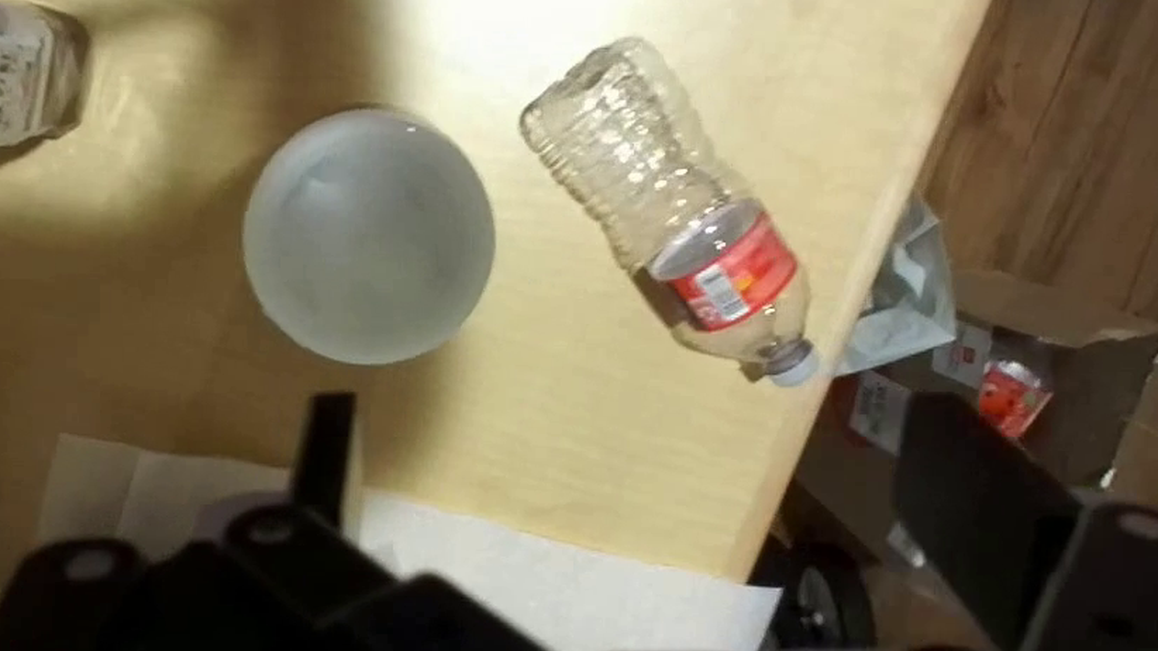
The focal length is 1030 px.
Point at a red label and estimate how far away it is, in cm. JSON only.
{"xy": [736, 283], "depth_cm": 53.4}
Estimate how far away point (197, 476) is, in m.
0.57
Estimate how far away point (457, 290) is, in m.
0.35
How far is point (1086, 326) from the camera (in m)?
1.09
